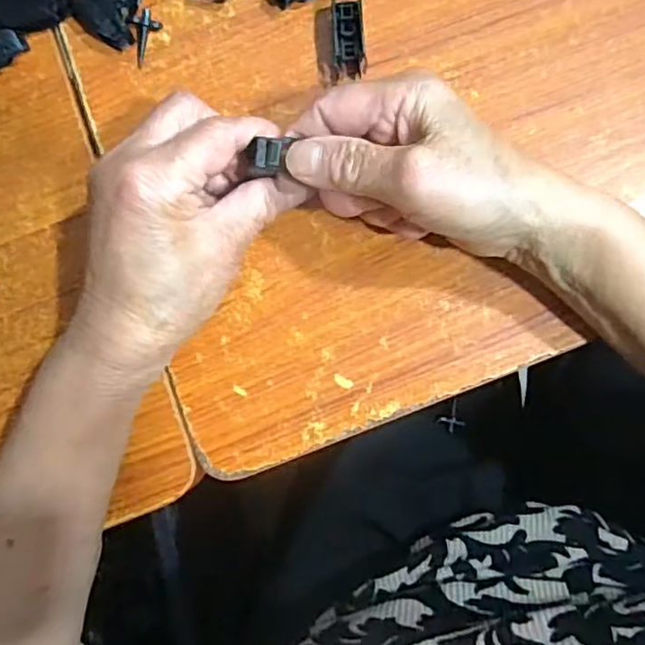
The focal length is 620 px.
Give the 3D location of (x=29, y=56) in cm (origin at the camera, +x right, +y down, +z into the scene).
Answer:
(-16.8, -15.5, 34.0)

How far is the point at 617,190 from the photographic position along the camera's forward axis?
317 mm

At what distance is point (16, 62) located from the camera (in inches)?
13.36

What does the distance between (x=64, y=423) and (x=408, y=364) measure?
0.161 m

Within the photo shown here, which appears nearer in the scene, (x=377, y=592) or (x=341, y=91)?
(x=341, y=91)

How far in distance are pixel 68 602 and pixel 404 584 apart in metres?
0.162

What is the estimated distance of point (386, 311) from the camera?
32.0 cm

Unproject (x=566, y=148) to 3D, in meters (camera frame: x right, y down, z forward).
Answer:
(0.131, -0.095, 0.319)

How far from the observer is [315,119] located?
27.1 cm

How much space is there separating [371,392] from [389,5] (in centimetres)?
21.4

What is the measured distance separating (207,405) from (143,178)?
125 millimetres

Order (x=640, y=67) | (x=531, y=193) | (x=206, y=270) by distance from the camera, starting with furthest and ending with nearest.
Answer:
(x=640, y=67) > (x=206, y=270) > (x=531, y=193)

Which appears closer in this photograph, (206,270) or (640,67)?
(206,270)

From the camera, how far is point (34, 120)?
33.8 cm

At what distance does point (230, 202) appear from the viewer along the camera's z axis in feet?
0.933

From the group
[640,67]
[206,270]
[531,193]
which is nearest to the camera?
[531,193]

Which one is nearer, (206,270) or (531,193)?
(531,193)

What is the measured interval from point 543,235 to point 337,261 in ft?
0.358

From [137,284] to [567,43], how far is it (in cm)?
26.2

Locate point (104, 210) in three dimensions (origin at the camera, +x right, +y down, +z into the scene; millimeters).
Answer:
(-91, -49, 256)

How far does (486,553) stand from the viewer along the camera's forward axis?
344 millimetres

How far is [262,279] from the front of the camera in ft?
1.058

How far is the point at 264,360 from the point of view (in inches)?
12.62
